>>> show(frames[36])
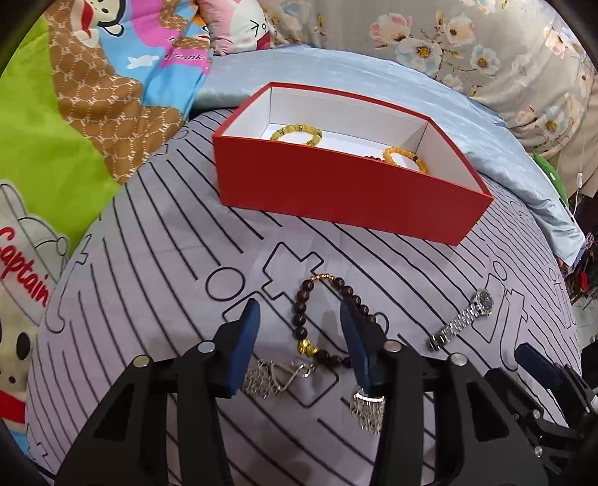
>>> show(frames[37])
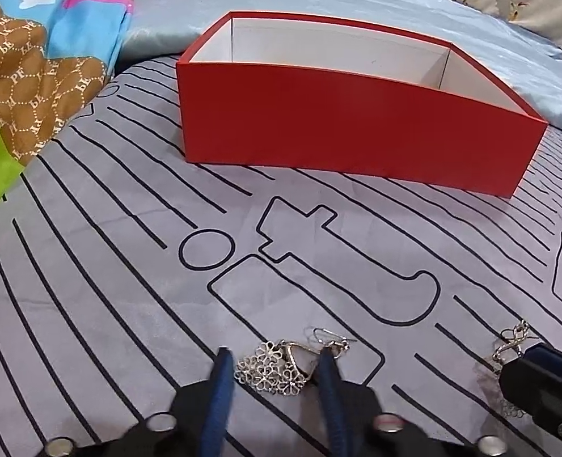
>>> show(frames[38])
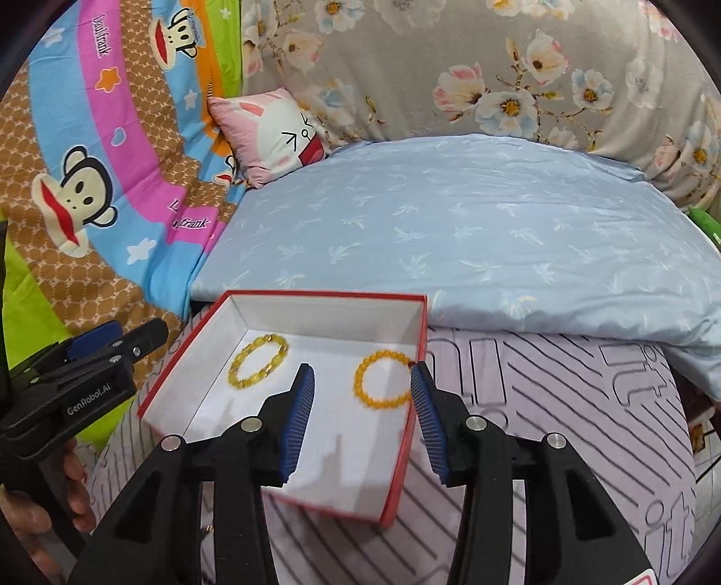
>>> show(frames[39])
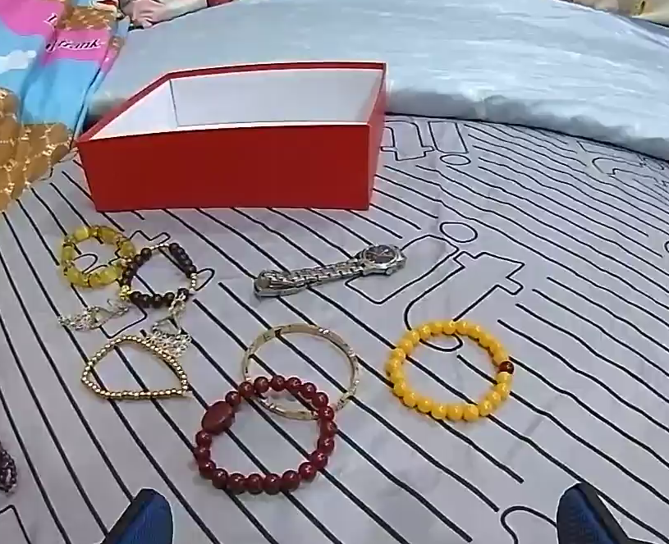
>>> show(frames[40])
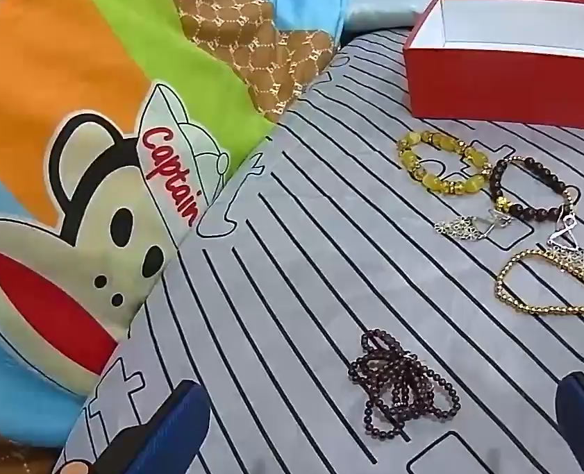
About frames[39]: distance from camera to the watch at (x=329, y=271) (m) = 0.307
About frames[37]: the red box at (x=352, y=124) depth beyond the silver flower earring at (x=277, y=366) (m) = 0.064
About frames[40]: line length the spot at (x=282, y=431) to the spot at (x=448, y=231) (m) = 0.152
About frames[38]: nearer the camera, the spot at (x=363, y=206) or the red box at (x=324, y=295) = red box at (x=324, y=295)
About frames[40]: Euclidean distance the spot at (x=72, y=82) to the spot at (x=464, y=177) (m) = 0.278
